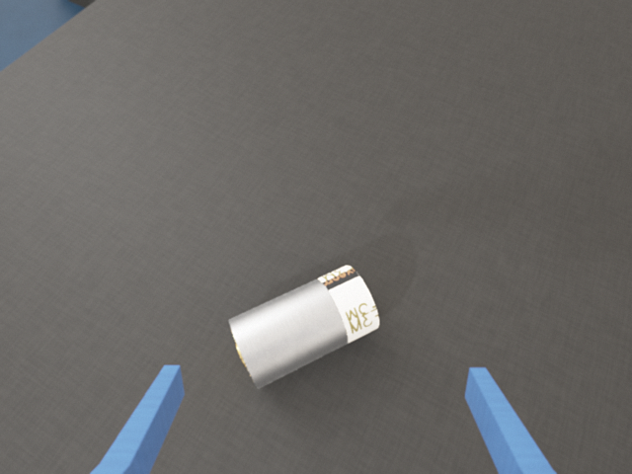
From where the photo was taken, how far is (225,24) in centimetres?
30.9

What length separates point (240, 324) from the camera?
0.563 feet

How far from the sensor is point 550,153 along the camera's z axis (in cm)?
25.8

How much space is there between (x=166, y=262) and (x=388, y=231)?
0.406ft

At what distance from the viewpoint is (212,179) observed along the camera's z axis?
9.55 inches

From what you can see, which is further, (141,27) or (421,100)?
(141,27)

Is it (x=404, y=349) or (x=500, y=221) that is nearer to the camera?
(x=404, y=349)

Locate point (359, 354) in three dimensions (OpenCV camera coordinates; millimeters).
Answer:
(22, 57, 197)

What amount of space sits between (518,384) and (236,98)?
0.24 m

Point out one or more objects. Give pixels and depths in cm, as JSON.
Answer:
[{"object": "battery", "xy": [303, 325], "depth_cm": 17.0}]

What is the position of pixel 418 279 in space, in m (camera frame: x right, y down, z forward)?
(0.055, 0.023, 0.216)

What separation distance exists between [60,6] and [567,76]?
6.755ft

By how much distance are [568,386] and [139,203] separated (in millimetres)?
244

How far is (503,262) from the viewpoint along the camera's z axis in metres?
0.22

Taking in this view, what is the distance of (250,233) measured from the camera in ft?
0.74

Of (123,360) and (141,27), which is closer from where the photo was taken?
(123,360)

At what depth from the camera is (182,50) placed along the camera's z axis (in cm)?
29.4

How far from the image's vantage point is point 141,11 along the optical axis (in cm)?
31.4
